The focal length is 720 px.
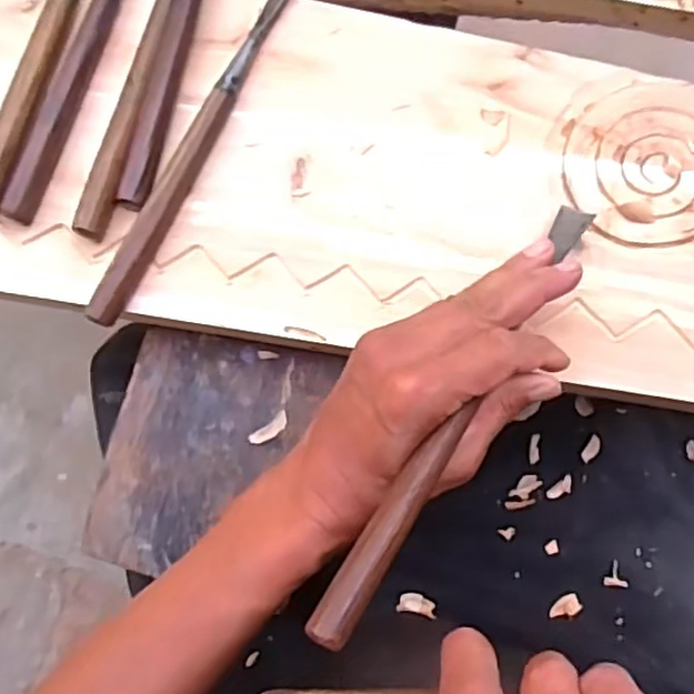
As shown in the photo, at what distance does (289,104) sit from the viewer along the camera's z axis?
17.50 inches

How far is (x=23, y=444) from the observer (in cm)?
107.4

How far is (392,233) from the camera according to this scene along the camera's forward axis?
16.61 inches

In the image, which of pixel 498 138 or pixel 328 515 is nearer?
pixel 328 515

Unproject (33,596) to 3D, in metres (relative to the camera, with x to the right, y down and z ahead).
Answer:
(-0.441, 0.356, 1.050)

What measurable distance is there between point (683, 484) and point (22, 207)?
449 millimetres

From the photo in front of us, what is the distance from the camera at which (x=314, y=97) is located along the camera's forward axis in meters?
0.444

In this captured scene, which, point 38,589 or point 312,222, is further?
point 38,589

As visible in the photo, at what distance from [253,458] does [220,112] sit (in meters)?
0.217

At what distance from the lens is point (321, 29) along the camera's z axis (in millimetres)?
450

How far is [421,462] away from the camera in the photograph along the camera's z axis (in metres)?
0.323

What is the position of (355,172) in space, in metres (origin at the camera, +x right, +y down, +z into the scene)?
(0.007, -0.103, 0.433)

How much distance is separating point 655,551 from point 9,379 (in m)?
0.951

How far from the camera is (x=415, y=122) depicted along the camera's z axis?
431 mm

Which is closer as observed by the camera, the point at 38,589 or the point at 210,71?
the point at 210,71

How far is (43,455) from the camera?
107.5 cm

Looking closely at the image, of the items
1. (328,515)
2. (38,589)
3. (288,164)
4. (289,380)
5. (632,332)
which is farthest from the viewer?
(38,589)

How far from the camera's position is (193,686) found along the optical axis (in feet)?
1.102

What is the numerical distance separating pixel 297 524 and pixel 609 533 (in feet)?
0.732

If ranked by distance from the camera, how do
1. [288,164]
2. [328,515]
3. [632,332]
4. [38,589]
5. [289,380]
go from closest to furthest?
1. [328,515]
2. [632,332]
3. [288,164]
4. [289,380]
5. [38,589]

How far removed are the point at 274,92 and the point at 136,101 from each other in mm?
82

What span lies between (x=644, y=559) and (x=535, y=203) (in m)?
0.231

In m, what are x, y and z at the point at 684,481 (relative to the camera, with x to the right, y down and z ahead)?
(0.224, 0.089, 0.461)
